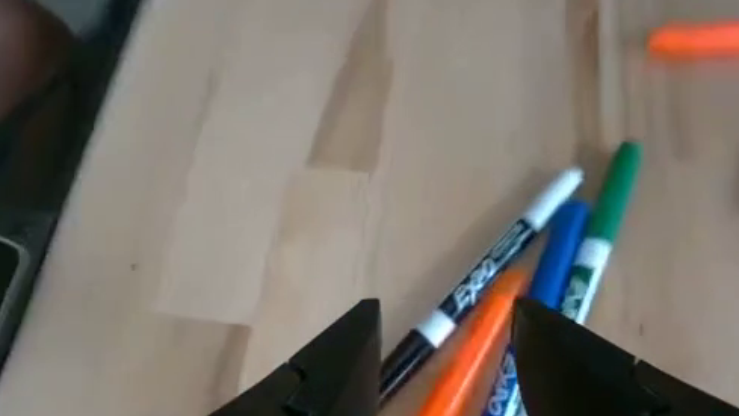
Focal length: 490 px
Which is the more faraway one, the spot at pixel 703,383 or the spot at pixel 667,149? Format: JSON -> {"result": "spot at pixel 667,149"}
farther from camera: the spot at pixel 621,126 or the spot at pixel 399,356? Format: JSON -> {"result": "spot at pixel 621,126"}
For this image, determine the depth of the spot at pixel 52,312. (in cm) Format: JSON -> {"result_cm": 20.5}
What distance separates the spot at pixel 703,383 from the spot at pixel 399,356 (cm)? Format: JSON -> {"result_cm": 10.9}
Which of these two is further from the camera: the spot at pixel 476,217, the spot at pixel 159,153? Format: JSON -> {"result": "spot at pixel 159,153"}
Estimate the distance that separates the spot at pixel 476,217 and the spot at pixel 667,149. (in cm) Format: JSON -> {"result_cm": 8.7}
